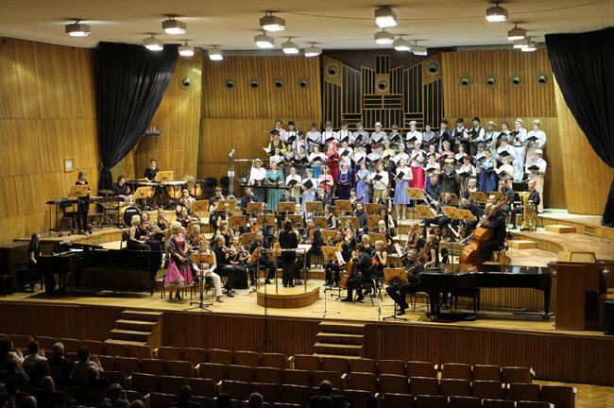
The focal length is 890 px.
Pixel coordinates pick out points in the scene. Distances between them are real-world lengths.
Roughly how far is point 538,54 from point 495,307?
29.6 ft

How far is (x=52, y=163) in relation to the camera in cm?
1912

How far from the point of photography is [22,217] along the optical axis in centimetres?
1809

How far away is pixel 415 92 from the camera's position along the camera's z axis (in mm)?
22891

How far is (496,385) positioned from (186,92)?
45.8 ft

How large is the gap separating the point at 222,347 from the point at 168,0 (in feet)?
18.1

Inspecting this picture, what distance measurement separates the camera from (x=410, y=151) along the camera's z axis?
21.4 m

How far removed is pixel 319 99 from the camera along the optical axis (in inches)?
910

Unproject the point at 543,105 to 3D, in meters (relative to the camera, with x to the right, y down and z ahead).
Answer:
(5.72, -2.39, 21.58)

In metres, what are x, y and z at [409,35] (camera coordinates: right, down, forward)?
(2.14, -3.52, 18.61)

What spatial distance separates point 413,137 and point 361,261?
735 centimetres

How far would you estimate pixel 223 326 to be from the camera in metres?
14.4

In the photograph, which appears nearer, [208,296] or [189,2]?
[189,2]

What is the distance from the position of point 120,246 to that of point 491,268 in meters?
7.47

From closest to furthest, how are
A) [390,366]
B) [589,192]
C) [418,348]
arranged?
[390,366], [418,348], [589,192]

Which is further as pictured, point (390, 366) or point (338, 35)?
point (338, 35)

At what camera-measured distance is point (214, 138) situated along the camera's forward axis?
2341 cm

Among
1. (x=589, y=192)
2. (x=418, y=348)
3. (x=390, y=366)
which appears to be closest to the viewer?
(x=390, y=366)

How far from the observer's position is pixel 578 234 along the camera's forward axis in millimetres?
17578

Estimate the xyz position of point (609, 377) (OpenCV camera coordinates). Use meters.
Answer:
(4.35, 2.49, 12.81)

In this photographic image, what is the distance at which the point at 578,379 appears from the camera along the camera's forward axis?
13.0 m

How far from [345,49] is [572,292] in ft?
38.0

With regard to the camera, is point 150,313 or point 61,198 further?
point 61,198
